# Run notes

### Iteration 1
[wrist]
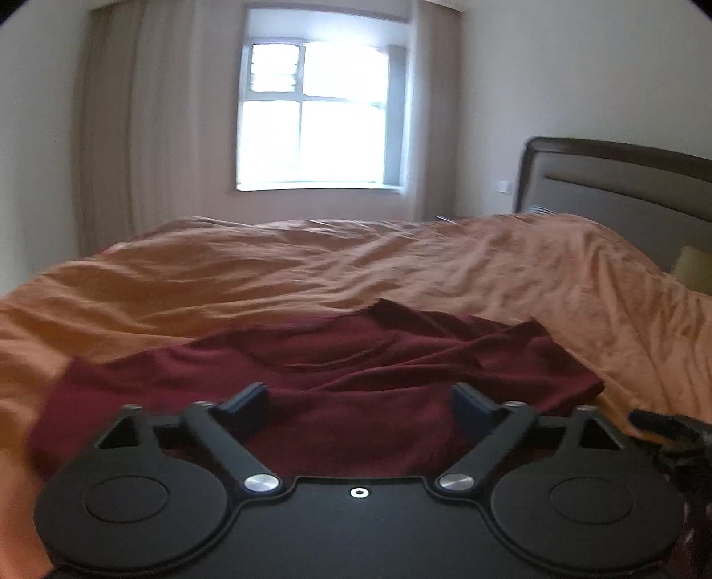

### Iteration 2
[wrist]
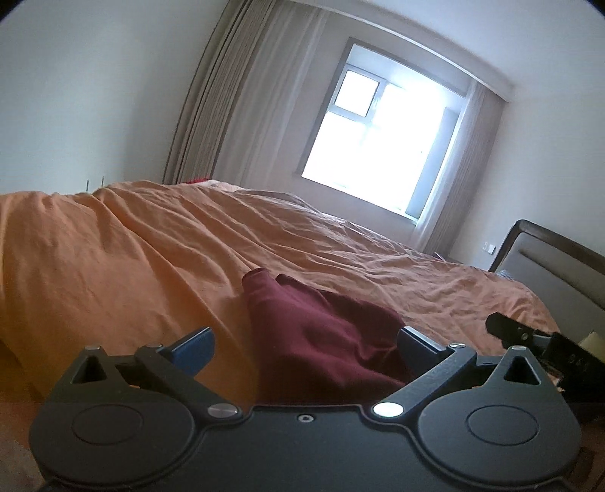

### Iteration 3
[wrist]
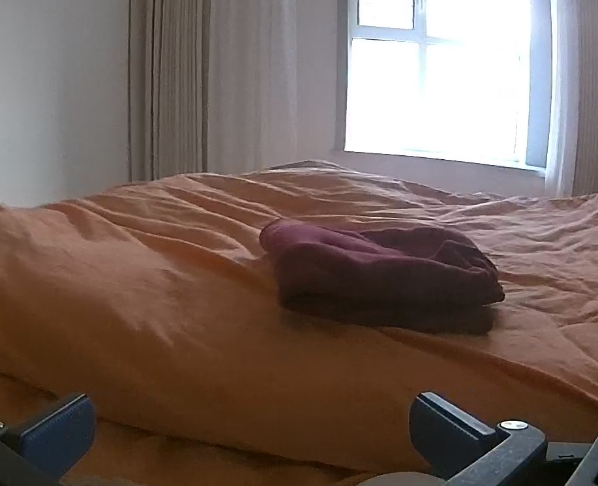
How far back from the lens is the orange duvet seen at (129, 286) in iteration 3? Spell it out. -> Four hundred forty-nine millimetres
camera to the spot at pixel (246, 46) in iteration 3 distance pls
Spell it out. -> Two thousand nine hundred seventy-one millimetres
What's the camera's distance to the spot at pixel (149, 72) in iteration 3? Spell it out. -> Three thousand fifty-nine millimetres
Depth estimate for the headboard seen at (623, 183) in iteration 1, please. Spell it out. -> One thousand sixty-eight millimetres
